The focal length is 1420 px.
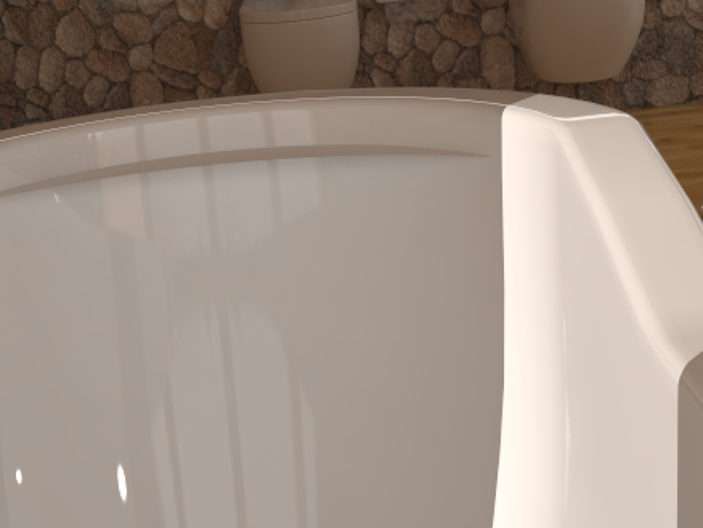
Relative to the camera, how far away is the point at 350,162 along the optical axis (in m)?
1.66

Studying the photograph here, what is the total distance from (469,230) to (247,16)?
2.85m

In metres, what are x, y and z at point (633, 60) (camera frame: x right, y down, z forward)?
(0.94, -0.69, 4.83)

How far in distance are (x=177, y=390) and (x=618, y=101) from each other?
3.42 m

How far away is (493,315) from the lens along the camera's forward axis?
1579mm

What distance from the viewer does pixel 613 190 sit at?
129 cm

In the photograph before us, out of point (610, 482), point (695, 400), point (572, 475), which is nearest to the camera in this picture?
point (695, 400)

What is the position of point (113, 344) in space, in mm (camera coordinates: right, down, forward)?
(-283, 96, 1687)

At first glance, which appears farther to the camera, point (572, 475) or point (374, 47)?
point (374, 47)

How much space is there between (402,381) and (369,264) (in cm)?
14

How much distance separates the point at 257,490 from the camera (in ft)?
5.62

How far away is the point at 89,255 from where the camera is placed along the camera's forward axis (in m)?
1.67

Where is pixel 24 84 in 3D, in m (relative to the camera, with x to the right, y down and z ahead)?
(-1.12, -0.61, 4.77)

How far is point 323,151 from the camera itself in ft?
5.39

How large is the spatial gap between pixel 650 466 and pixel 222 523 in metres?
0.71

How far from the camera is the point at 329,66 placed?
4.36m

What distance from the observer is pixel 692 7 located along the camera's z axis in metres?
4.79

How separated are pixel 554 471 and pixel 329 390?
325 millimetres

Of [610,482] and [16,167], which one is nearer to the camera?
[610,482]

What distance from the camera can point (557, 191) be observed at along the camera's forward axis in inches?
55.6

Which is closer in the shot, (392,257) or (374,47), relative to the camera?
(392,257)

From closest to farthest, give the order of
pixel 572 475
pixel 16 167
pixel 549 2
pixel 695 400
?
pixel 695 400 < pixel 572 475 < pixel 16 167 < pixel 549 2

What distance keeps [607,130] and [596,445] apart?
30 centimetres
